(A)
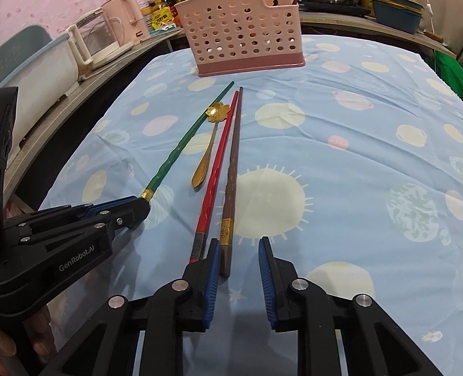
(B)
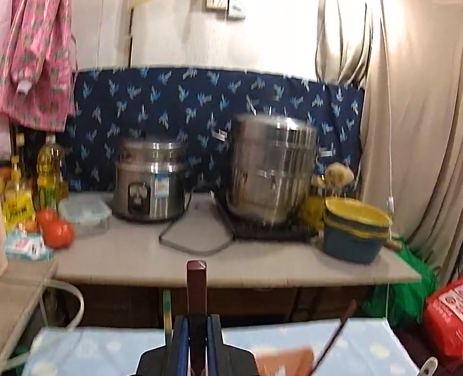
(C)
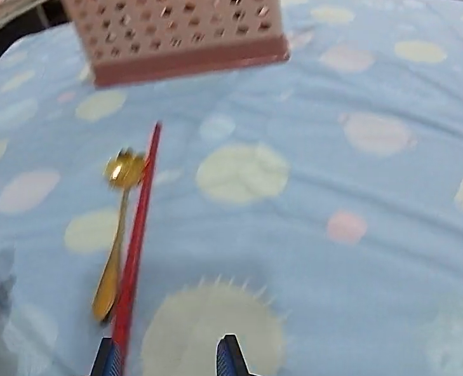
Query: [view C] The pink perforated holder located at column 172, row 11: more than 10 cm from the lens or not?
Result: Yes
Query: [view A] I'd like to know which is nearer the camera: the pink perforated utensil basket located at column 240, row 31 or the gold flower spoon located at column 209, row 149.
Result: gold flower spoon
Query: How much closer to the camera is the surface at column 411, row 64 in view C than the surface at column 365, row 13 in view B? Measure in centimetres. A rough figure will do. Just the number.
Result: 80
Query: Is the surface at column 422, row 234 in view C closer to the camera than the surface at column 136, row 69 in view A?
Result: Yes
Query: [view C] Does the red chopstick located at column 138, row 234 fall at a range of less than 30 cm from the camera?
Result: Yes
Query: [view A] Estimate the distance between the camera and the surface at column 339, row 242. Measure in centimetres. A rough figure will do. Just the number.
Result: 12
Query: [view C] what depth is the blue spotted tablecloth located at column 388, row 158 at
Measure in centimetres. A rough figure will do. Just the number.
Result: 22
